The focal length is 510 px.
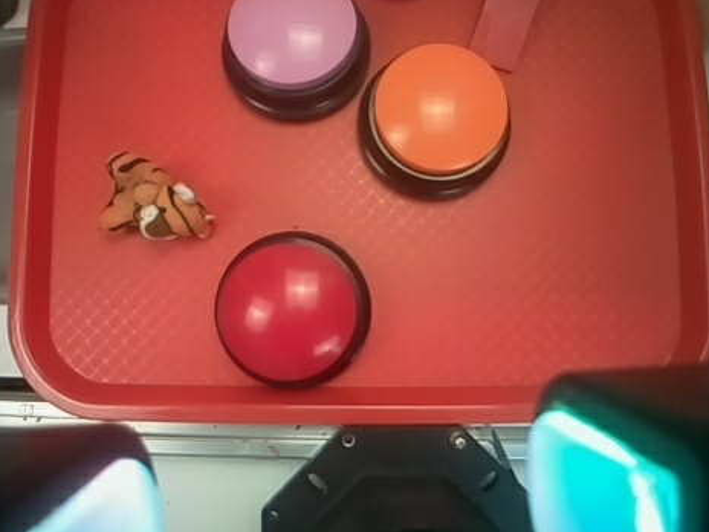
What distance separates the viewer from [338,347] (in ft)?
0.848

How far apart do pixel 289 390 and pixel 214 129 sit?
159 mm

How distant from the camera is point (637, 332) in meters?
0.286

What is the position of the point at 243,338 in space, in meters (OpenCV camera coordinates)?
(-0.056, 0.037, 0.254)

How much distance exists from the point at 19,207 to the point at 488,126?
264 millimetres

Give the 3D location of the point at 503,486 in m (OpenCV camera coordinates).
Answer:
(0.082, 0.121, 0.271)

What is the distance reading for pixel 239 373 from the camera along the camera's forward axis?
285 millimetres

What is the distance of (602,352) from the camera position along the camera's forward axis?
285mm

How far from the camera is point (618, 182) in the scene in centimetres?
29.4

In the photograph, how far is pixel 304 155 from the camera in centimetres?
29.6

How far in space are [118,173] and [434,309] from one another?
0.598ft

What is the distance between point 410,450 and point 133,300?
179mm

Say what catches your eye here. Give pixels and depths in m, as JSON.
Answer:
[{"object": "pink-domed button", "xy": [294, 40], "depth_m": 0.264}, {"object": "red textured plastic tray", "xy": [592, 268], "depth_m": 0.289}, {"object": "red wedge block", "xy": [511, 11], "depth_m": 0.290}]

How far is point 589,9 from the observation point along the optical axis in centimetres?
30.5

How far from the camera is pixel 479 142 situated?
26.2 cm
